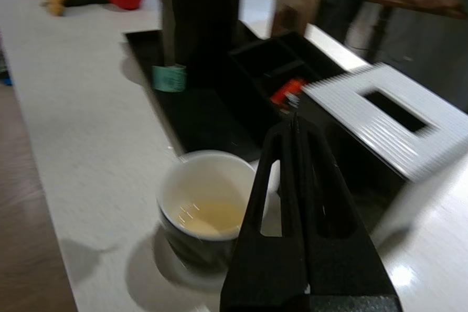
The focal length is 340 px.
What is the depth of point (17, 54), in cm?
56.2
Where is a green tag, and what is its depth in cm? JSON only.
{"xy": [167, 75], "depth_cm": 51.7}
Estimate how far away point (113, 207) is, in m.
0.37
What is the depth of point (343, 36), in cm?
102.3
